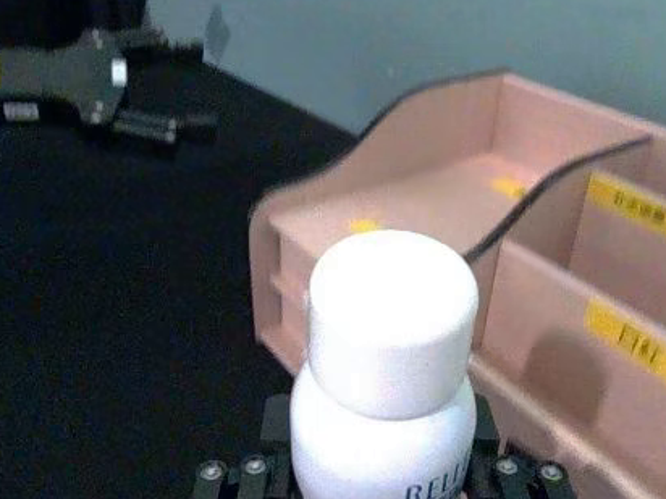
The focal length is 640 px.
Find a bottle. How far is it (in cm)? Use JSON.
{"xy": [380, 404], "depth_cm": 12.0}
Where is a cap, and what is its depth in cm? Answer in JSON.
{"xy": [392, 294], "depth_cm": 11.9}
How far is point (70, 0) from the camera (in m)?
0.929
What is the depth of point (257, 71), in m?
0.795
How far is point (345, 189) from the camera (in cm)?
36.8
